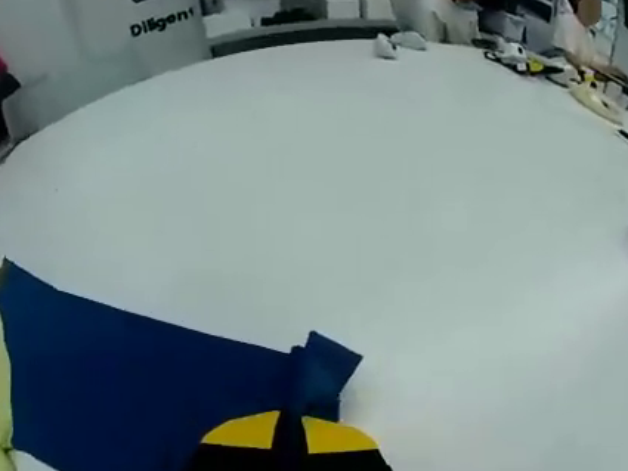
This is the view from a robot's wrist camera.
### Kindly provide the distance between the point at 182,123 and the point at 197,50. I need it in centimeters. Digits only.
216.0

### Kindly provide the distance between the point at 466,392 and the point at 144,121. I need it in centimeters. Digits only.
58.1

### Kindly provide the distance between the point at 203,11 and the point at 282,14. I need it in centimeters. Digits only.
50.4

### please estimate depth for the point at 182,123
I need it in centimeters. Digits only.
42.8

